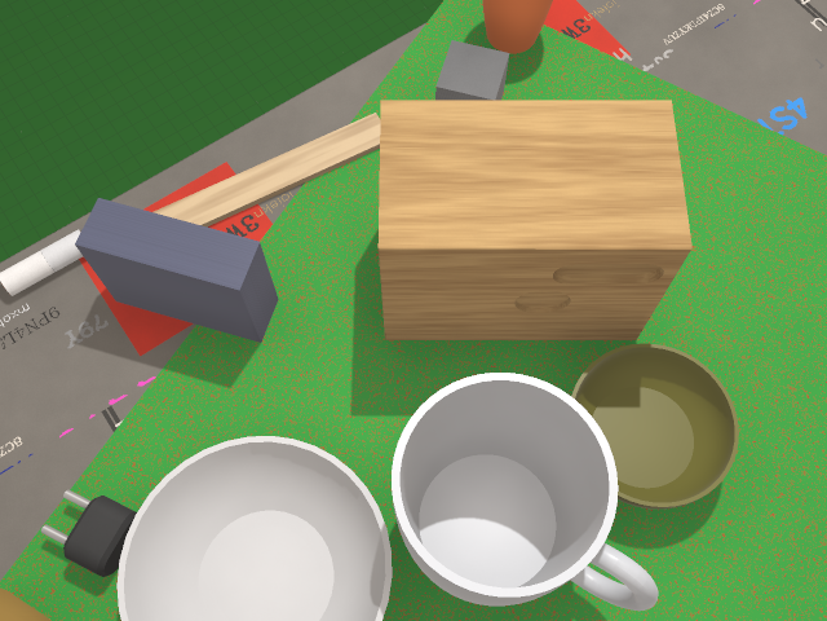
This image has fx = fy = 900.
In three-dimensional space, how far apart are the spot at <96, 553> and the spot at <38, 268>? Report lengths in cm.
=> around 17 cm
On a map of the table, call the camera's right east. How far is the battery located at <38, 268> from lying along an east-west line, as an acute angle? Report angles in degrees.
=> around 35 deg
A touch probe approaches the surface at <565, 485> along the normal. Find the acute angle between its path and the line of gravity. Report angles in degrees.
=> around 82 deg
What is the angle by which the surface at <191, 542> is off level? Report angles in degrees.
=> around 40 deg
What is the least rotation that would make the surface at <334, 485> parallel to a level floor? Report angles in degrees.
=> around 58 deg
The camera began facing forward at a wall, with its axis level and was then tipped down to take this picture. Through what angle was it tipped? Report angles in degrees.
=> around 66 deg
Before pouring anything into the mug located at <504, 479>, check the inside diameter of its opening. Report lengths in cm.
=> around 9 cm
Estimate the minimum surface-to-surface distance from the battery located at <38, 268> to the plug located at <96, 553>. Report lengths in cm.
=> around 12 cm
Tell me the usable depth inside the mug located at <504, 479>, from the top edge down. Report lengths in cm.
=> around 9 cm
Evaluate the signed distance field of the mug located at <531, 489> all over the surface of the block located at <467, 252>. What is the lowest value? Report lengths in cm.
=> around 5 cm
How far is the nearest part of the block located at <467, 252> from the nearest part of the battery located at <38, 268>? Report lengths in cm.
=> around 17 cm
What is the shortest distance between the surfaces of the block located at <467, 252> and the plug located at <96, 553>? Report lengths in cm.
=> around 15 cm
